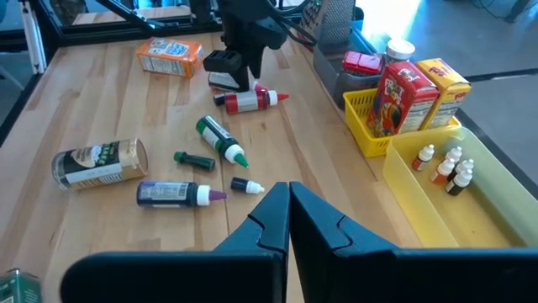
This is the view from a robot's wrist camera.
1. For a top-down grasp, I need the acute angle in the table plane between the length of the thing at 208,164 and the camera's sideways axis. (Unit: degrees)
19
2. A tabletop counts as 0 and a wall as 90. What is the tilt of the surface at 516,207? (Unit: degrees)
84
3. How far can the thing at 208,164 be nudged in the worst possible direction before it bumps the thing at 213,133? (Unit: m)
0.014
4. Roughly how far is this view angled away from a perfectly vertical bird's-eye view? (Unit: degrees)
40
